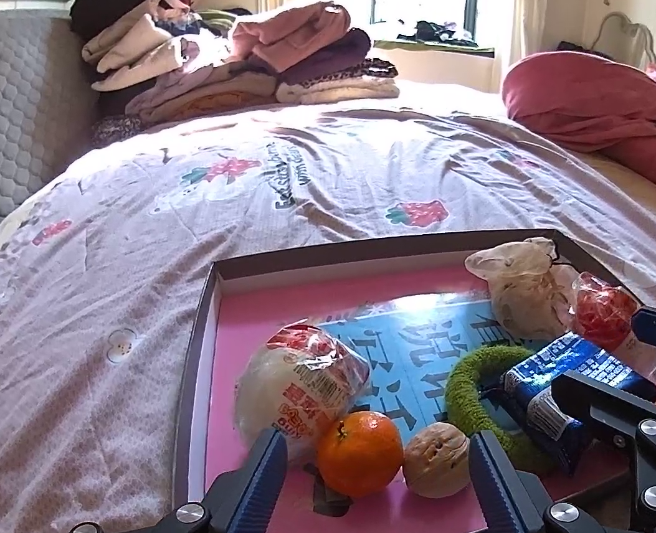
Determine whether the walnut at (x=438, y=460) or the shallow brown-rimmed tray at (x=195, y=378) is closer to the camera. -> The walnut.
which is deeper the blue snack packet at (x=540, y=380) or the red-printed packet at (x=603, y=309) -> The red-printed packet.
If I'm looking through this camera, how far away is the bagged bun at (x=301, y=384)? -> 6.1 inches.
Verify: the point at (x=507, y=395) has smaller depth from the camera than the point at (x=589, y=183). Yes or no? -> Yes.
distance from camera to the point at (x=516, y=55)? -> 89.5 inches.
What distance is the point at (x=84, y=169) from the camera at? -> 26.4 inches.
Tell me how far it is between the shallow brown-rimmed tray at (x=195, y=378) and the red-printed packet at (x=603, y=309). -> 9.1 inches.
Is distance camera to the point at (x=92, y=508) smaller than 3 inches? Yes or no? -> No.
